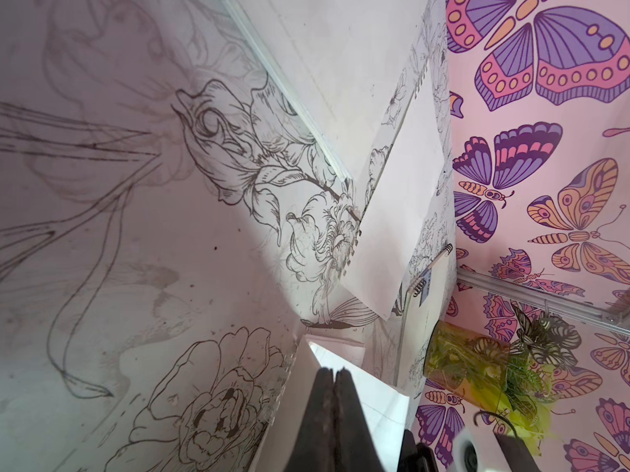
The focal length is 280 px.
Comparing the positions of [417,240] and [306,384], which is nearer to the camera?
[306,384]

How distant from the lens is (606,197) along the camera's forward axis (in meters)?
0.44

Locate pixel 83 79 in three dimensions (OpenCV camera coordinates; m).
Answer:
(-0.072, -0.046, 0.092)

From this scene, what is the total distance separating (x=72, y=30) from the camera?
0.287ft

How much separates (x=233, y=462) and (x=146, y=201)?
167 mm

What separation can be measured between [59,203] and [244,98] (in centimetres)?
8.3

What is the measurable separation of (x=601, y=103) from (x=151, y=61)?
0.51 m

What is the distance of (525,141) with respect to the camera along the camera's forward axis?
43.1 cm

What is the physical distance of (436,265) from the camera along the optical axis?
528 mm

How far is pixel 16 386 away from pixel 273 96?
14.6 cm

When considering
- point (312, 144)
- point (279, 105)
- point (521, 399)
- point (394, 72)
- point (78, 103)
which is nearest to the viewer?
point (78, 103)

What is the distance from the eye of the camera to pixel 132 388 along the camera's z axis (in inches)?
4.95

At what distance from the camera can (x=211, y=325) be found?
151 mm

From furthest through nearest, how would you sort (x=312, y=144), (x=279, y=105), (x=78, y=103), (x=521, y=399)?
(x=521, y=399), (x=312, y=144), (x=279, y=105), (x=78, y=103)

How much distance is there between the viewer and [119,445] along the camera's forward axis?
0.13 metres

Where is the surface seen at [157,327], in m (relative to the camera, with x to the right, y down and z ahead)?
(-0.068, 0.037, 0.128)

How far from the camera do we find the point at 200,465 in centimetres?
16.6

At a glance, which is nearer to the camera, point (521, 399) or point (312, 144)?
point (312, 144)

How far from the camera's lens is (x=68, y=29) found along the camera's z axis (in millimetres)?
87

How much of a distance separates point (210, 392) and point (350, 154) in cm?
16.6

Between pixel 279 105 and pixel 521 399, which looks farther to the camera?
pixel 521 399

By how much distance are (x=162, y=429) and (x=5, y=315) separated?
83 millimetres

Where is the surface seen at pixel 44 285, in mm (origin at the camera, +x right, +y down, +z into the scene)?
(-86, 15, 96)
